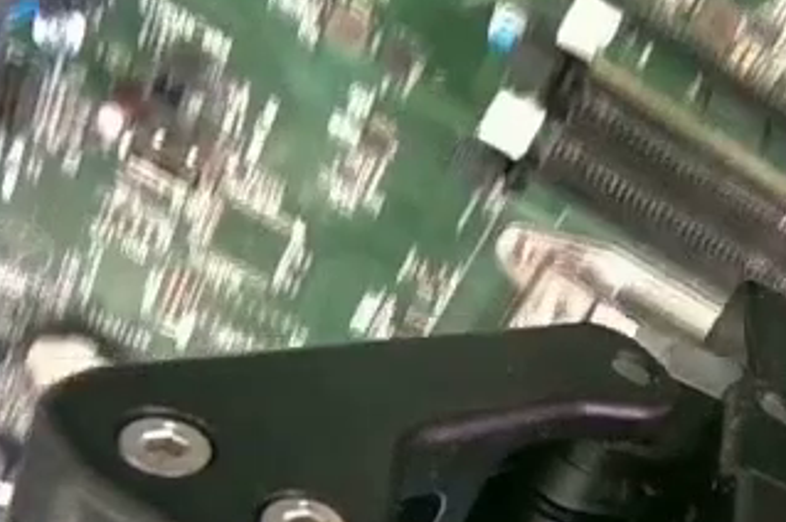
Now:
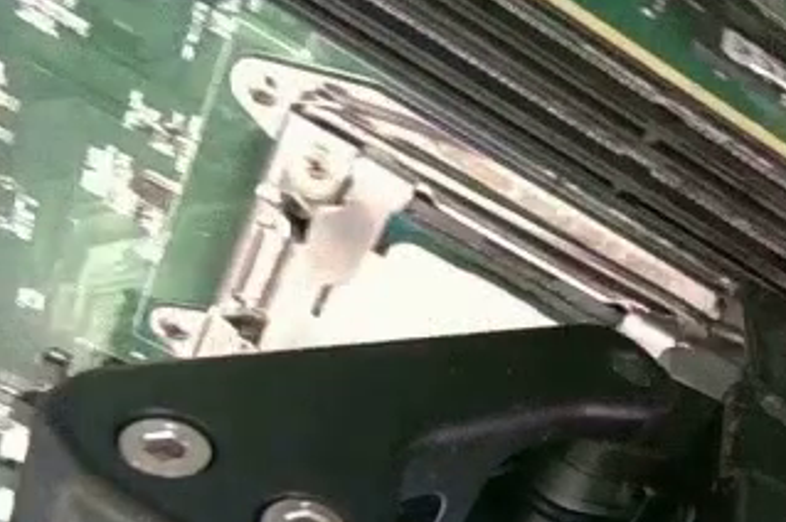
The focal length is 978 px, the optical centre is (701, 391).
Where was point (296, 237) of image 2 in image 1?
hidden
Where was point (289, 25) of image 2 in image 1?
[554, 205]
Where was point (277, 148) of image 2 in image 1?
[524, 295]
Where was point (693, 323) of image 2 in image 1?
out of view
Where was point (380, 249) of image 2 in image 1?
hidden
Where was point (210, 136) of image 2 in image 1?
[467, 285]
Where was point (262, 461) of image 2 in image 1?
on the gripper
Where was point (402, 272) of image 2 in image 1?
hidden
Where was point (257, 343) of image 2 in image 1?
hidden
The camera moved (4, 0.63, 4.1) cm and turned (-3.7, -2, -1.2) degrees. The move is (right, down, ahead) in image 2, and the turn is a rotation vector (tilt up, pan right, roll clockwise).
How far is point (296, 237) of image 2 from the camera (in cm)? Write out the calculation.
Same point in image 1: hidden, so can't triangulate
Depth ≈ 16.3 cm
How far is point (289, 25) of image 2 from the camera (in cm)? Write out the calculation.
Same point in image 1: (554, 205)
Lens distortion: small
With the camera's turn undone = (554, 205) rotated by (3.7, 2, 1.2) degrees = (591, 137)
Shift in x = 591 - 289 = 302 px
Pixels from centre = 591 - 701 = -110 px
Depth = (focal length × move right - pixels from centre × move ahead) / shift = (978 × 4 - (-110) × 4.1) / 302 = (3912 - (-451)) / 302 = 4363 / 302 = 14.4 cm
